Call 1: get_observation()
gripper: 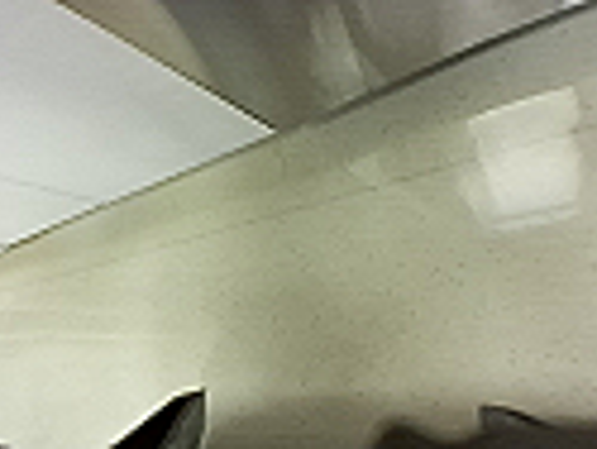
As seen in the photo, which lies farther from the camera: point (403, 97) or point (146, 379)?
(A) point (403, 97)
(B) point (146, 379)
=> (B) point (146, 379)
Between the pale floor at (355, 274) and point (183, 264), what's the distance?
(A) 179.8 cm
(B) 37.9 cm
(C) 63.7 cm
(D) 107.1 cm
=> (B) 37.9 cm
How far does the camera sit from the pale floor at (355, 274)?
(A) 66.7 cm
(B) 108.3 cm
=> (A) 66.7 cm
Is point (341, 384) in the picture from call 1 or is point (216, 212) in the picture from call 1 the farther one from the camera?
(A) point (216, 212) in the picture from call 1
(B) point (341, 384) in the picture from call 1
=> (A) point (216, 212) in the picture from call 1
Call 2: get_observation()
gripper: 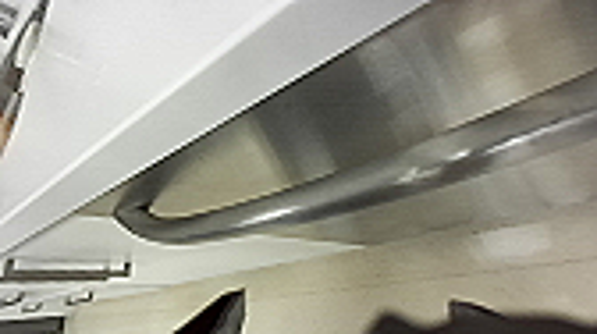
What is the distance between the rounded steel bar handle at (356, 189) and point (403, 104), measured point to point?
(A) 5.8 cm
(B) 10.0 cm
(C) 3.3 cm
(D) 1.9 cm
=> (A) 5.8 cm
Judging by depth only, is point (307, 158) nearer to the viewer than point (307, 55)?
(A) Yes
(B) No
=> (B) No
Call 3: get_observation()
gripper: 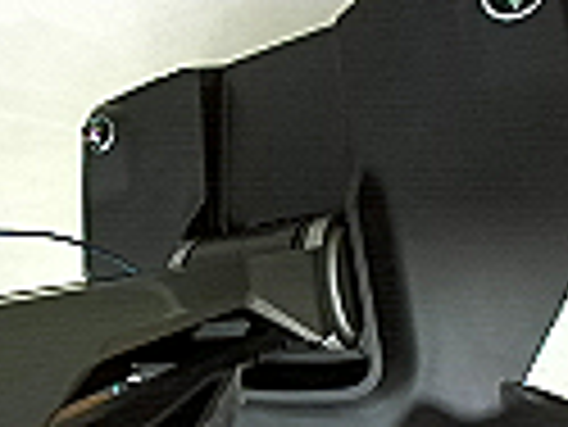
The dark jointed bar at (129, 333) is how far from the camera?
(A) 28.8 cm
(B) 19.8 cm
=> (B) 19.8 cm
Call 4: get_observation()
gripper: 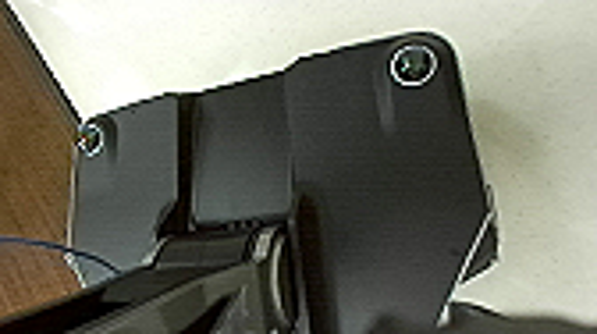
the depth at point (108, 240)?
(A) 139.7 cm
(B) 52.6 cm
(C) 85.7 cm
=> (B) 52.6 cm
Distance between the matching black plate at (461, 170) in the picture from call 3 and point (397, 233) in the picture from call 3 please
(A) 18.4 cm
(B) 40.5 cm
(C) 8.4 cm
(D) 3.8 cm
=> (C) 8.4 cm
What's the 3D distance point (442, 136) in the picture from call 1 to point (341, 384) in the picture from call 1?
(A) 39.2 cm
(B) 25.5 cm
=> (A) 39.2 cm
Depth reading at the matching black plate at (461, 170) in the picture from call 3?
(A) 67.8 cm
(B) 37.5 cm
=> (B) 37.5 cm
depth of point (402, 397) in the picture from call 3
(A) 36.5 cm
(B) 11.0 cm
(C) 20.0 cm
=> (A) 36.5 cm
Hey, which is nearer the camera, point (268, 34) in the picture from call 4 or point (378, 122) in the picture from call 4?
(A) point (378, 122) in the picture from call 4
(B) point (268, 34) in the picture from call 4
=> (A) point (378, 122) in the picture from call 4
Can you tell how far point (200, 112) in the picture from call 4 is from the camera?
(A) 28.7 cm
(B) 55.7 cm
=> (B) 55.7 cm
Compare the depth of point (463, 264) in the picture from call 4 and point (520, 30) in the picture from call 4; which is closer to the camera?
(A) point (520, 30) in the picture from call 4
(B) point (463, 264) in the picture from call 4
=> (B) point (463, 264) in the picture from call 4
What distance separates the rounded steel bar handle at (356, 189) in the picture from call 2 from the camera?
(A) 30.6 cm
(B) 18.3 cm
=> (B) 18.3 cm
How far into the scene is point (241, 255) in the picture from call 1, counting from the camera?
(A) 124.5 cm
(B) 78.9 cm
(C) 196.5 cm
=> (B) 78.9 cm
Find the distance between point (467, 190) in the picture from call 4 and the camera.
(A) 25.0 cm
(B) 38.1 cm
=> (B) 38.1 cm
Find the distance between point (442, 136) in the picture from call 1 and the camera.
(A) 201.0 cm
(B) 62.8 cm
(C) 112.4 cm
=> (B) 62.8 cm
